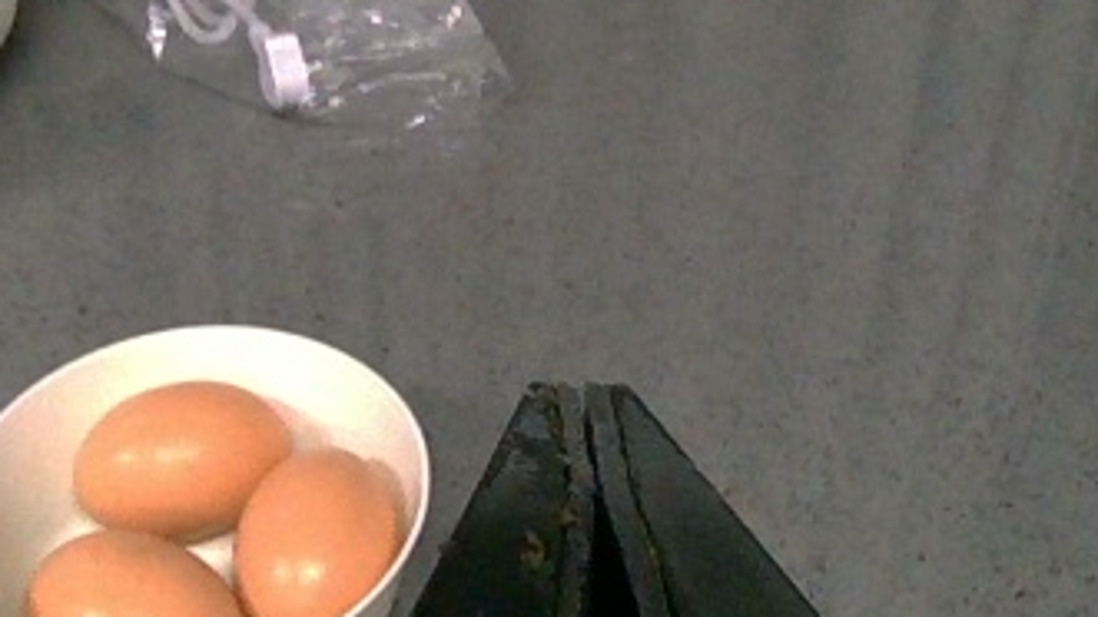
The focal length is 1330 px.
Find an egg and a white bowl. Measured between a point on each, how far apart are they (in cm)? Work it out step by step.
Egg: pixel (177, 456), depth ≈ 35.2 cm
White bowl: pixel (14, 509), depth ≈ 34.6 cm
Offset in the image plane ≈ 4.3 cm
Depth offset = 35.2 - 34.6 = 0.6 cm
Total distance = √(offset in the image plane² + depth offset²) = √(4.3² + 0.6²) = 4.3 cm
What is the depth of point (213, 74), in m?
0.624
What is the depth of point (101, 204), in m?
0.531
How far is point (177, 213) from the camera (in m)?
0.524
